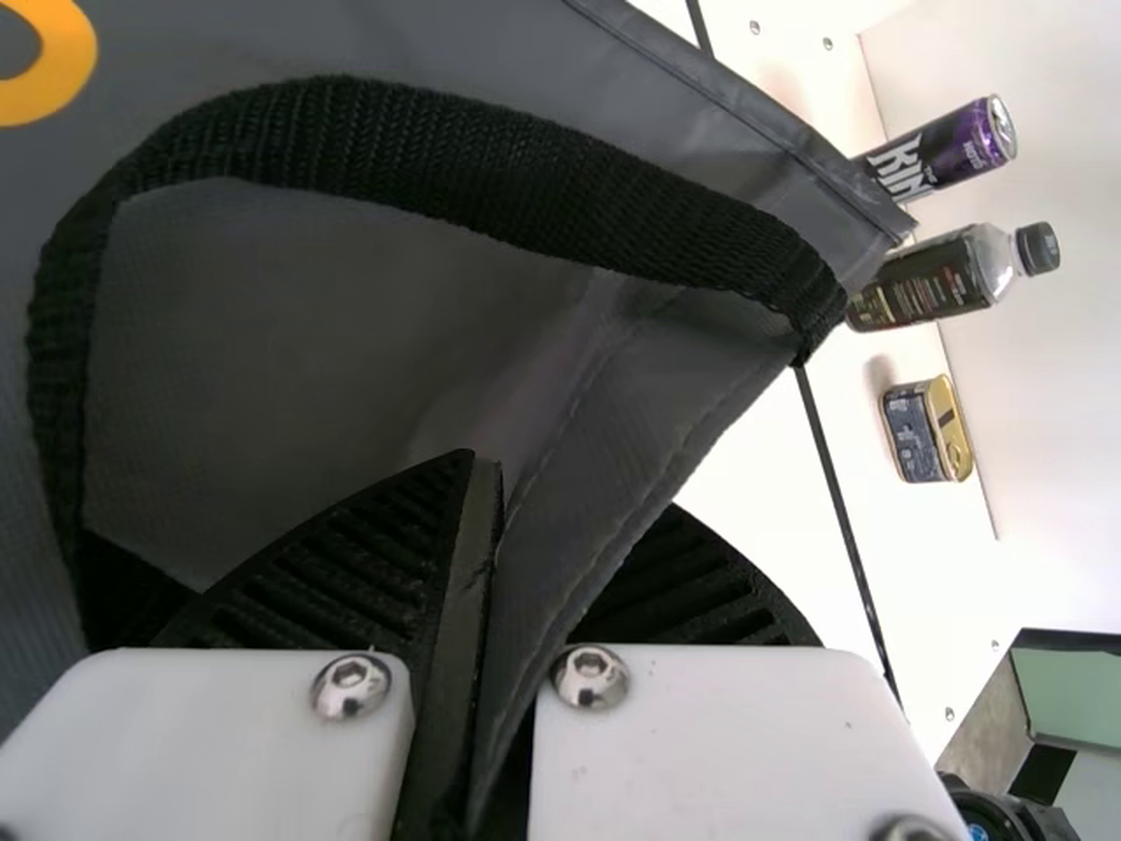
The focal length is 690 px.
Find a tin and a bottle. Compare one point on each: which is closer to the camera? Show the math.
Tin: at (932, 451), depth: about 64.3 cm
Bottle: at (964, 270), depth: about 56.1 cm
Depths: 56.1 < 64.3
Closer: bottle
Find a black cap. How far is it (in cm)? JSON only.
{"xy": [1037, 244], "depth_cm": 54.9}
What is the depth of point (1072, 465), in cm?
72.7
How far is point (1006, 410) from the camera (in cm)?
76.0
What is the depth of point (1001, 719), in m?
2.039
